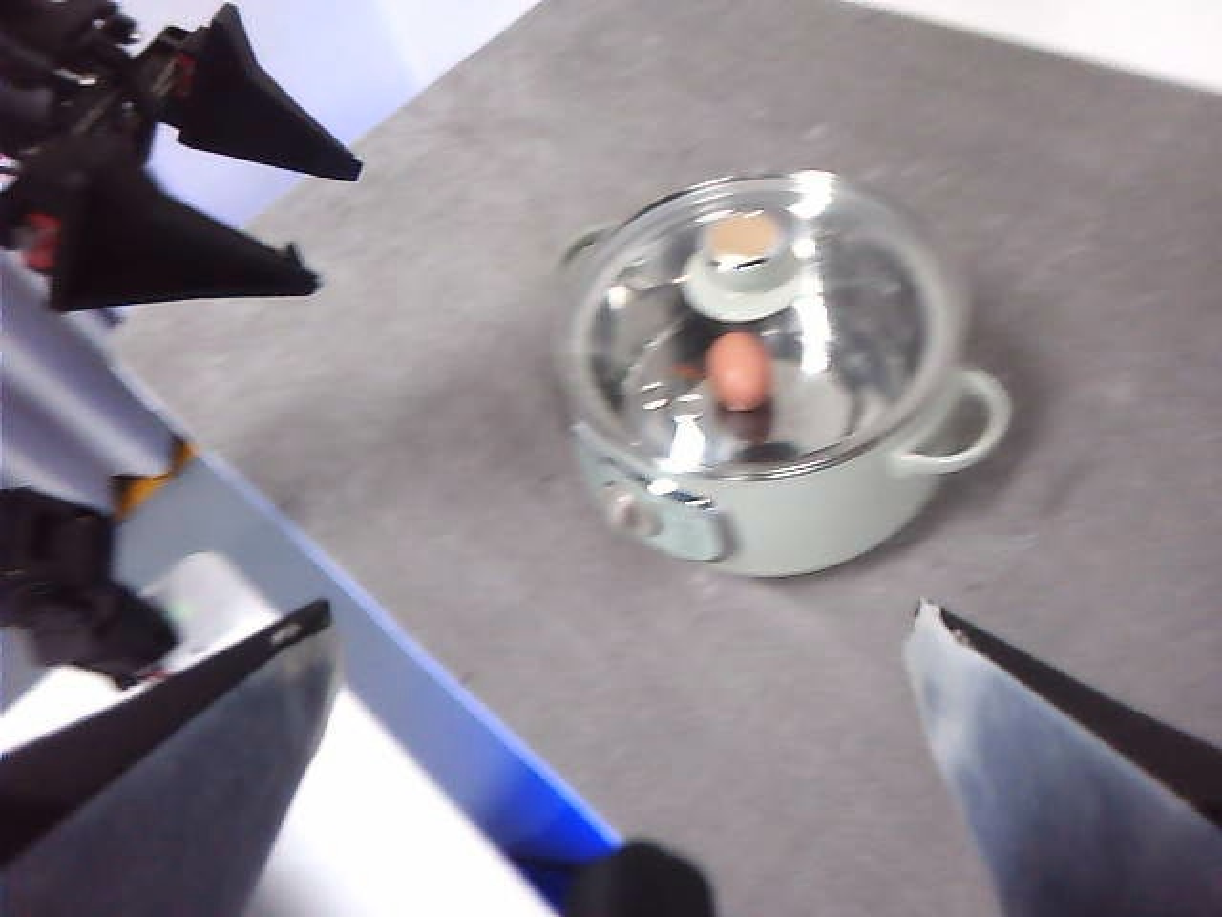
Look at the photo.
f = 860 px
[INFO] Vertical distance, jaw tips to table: 15.5 inches.
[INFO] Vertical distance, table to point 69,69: 14.6 inches.
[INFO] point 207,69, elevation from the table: 13.3 inches.
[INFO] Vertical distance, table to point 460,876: 0.0 inches.
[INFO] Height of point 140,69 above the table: 13.9 inches.
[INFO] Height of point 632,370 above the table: 2.0 inches.
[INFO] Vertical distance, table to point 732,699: 0.0 inches.
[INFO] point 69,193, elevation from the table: 13.9 inches.
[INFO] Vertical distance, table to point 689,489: 4.8 inches.
